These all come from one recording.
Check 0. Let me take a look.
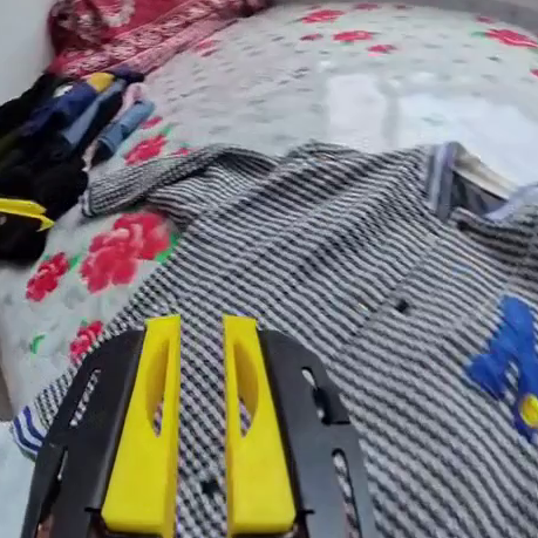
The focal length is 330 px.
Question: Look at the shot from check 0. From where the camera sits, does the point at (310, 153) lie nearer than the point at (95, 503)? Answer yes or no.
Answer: No.

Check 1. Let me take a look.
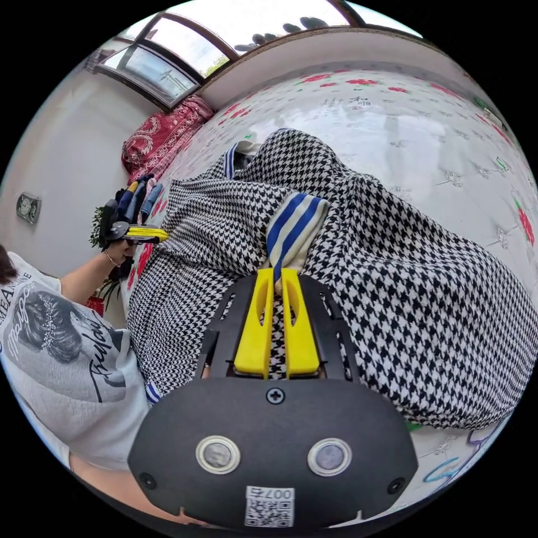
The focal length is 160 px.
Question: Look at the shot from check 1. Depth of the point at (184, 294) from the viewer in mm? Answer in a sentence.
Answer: It's about 233 mm away.

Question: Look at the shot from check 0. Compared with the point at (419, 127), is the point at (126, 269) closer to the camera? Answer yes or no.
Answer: Yes.

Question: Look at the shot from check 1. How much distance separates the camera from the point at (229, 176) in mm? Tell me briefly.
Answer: Estimated at 289 mm.

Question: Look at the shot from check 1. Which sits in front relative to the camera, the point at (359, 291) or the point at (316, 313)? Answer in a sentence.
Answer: I'd say the point at (316, 313).

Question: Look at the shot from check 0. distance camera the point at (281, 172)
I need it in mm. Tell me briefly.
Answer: 446 mm from the camera.

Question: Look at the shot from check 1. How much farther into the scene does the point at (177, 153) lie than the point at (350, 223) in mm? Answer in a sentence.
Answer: It's 913 mm farther away.

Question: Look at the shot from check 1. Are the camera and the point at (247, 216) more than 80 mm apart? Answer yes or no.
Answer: Yes.

